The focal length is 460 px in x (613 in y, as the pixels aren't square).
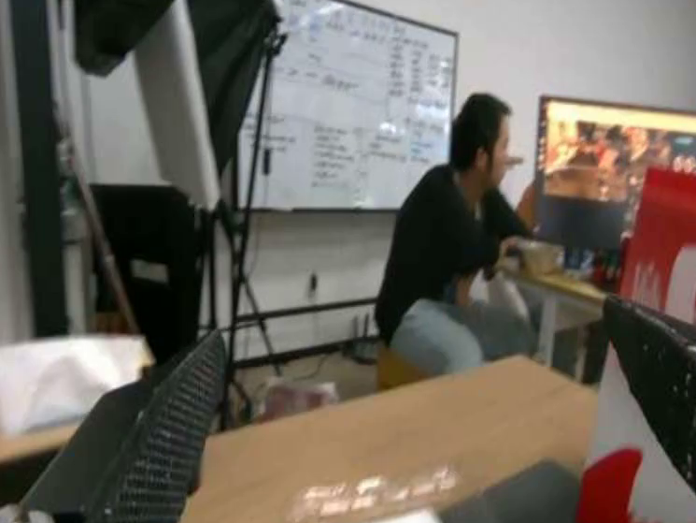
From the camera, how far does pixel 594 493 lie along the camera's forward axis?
44.5cm

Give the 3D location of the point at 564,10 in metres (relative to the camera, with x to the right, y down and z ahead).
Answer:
(1.678, -1.453, 3.474)

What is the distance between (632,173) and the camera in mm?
1428

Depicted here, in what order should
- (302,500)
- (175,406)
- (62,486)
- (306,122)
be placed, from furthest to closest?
(306,122)
(302,500)
(175,406)
(62,486)

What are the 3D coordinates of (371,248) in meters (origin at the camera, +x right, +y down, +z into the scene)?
(0.158, -0.062, 3.026)

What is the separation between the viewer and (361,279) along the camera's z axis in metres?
3.032

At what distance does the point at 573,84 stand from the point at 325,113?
2295mm

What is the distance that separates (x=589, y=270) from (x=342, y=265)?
161.1cm

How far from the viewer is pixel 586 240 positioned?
145.7 cm

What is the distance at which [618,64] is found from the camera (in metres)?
3.900

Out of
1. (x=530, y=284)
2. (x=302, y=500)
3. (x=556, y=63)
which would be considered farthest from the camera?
(x=556, y=63)

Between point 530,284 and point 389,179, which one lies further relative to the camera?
point 389,179

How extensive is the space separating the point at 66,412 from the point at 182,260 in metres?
1.841

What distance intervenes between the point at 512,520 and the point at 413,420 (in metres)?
0.214

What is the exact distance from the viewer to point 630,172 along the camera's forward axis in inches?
56.25

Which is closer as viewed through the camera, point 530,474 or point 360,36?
point 530,474

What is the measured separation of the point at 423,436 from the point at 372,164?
2168 millimetres

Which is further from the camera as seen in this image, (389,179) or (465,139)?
(389,179)

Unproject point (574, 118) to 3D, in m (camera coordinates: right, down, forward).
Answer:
(0.735, -0.348, 1.449)

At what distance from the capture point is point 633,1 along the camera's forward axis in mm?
3894

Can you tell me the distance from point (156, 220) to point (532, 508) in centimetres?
210.1

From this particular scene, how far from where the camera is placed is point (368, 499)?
0.501 meters

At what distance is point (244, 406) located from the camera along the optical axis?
2.270 metres
